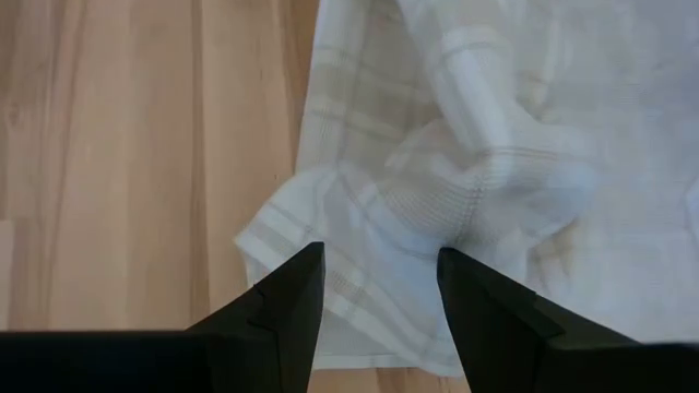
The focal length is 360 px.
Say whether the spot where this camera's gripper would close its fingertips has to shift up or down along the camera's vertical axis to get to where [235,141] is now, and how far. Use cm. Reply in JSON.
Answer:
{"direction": "up", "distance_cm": 5.2}

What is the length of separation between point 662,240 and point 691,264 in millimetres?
22

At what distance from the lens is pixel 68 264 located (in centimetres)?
19.3

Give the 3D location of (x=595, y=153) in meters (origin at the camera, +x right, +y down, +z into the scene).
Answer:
(0.155, -0.028, 0.221)

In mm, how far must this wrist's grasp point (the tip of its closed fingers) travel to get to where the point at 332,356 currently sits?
108

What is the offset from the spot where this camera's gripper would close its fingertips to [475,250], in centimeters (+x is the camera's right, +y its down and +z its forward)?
(3.2, -0.1, 1.0)

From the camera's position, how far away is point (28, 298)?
0.19 m

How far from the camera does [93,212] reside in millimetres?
198

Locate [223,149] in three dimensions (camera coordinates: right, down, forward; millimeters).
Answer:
(-76, -29, 209)

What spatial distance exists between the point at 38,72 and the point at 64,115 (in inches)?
1.25

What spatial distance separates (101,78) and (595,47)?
0.32m

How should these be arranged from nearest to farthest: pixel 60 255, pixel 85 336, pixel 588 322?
1. pixel 85 336
2. pixel 588 322
3. pixel 60 255

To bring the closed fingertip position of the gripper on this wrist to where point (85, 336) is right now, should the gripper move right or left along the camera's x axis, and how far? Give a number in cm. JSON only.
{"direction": "left", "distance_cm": 3.6}

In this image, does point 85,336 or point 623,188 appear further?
point 623,188

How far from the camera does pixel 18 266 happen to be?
0.19m

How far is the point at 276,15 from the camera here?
8.84 inches

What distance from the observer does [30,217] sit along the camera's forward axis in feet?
0.64

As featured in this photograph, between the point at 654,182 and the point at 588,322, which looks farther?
the point at 654,182

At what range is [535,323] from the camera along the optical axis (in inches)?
2.44

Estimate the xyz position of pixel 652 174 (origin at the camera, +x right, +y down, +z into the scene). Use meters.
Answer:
(0.192, -0.015, 0.222)

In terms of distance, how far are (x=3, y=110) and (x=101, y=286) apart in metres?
0.12

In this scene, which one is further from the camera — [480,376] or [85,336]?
[480,376]

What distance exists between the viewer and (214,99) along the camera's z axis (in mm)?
213

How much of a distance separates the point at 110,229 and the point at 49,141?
65mm

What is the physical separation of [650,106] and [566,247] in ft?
0.37

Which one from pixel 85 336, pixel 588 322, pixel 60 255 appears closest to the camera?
pixel 85 336

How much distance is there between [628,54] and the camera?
0.23 m
